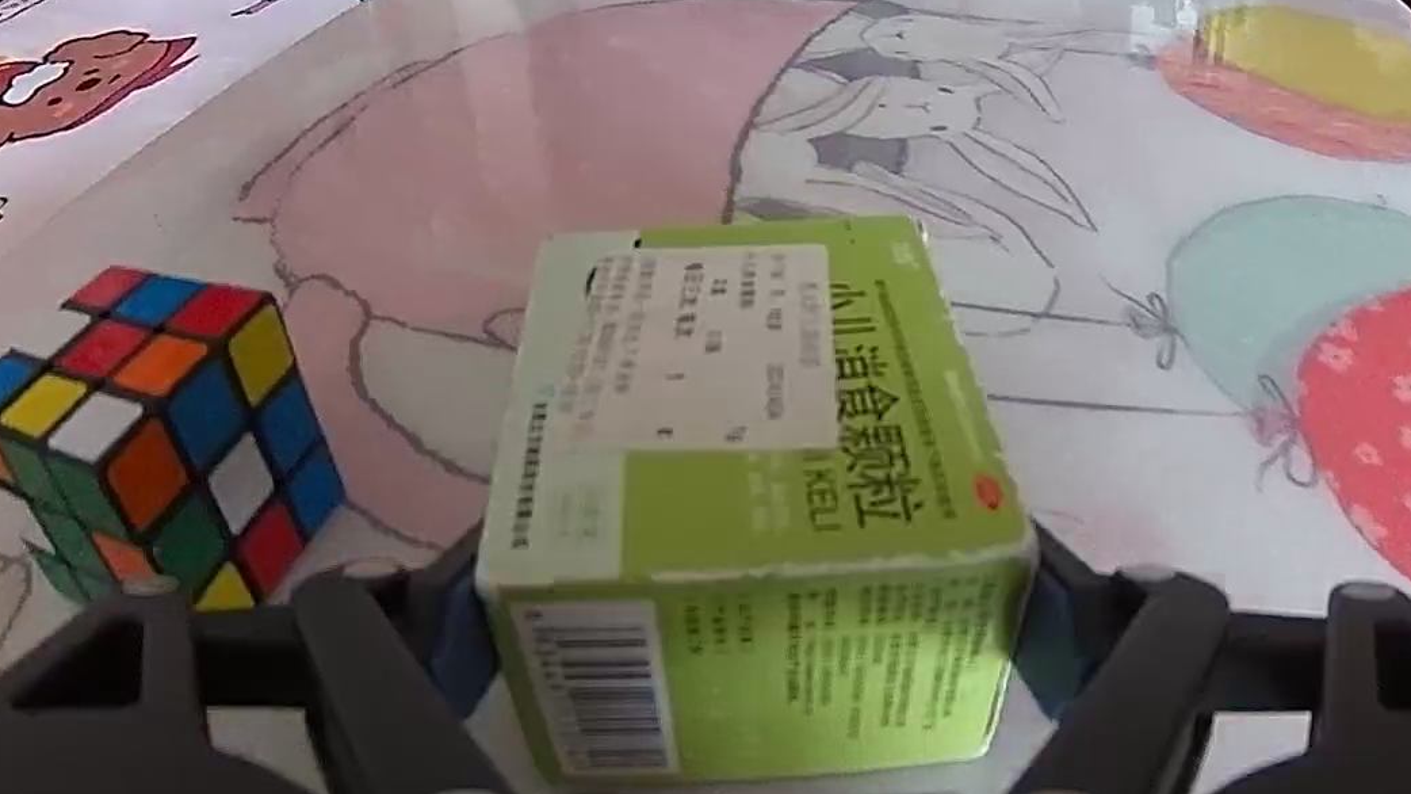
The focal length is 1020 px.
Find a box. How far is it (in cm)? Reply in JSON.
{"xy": [758, 544], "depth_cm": 10.6}
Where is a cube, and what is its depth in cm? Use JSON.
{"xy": [157, 434], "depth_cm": 13.6}
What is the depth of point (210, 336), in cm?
15.1
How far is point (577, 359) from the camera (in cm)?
13.0
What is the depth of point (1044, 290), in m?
0.249
